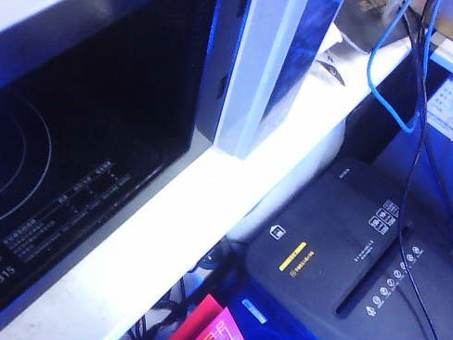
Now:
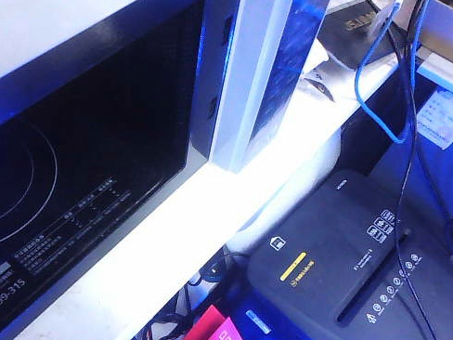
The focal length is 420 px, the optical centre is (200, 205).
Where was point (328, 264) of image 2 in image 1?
[328, 254]
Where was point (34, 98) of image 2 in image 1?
[28, 65]
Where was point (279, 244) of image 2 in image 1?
[279, 233]
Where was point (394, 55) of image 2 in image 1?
[407, 39]
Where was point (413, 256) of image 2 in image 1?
[414, 249]
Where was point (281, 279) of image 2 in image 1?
[280, 268]
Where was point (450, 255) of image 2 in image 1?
[452, 249]
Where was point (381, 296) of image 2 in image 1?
[381, 289]
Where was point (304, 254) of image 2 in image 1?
[305, 243]
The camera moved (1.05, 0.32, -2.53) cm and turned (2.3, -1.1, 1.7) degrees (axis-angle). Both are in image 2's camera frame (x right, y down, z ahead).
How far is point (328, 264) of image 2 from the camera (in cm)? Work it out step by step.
Match in image 1: (328, 254)
Lens distortion: small
With the camera's turn undone = (328, 254) rotated by (-2.3, 1.1, -1.7) degrees = (339, 268)
Parallax in x = 339 - 328 = 11 px
Pixels from centre = 339 - 200 = 139 px
Depth = (focal length * move right - pixels from centre * move ahead) / parallax = (420 * 1.05 - 139 * (-2.53)) / 11 = (441 - (-351.67)) / 11 = 792.67 / 11 = 72.1 cm
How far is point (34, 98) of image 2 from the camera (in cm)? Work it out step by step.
Match in image 1: (28, 65)
Lens distortion: small
With the camera's turn undone = (28, 65) rotated by (-2.3, 1.1, -1.7) degrees = (36, 89)
Parallax in y = 89 - 98 = -9 px, too small to triangulate
Depth by eye: about 20.0 cm
